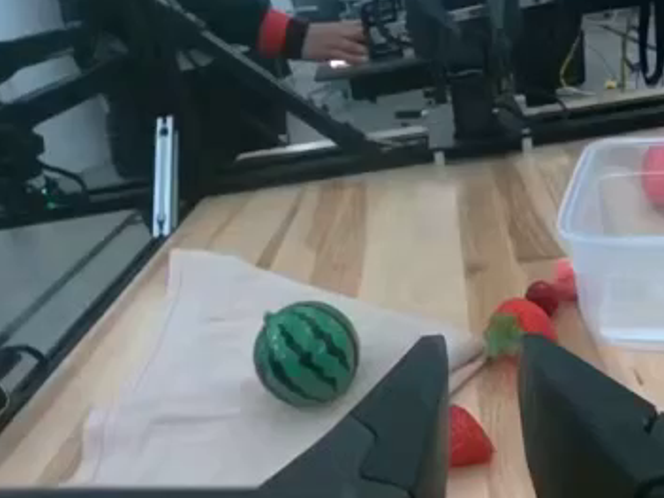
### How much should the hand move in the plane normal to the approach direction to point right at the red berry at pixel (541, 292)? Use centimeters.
Go 7.1 cm to the right and 12.1 cm down.

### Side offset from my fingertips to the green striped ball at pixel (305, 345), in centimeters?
Estimate: 7.8 cm to the left.

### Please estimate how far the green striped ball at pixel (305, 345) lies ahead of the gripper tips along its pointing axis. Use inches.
That'd be 8.4 in.

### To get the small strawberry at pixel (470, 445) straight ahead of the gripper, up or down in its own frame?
Shift down.

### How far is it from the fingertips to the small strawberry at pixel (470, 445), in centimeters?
Estimated at 21.8 cm.

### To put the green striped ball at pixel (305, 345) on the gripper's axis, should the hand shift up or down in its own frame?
Shift down.

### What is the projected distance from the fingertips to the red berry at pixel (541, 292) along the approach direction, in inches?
I'd say 11.5 in.

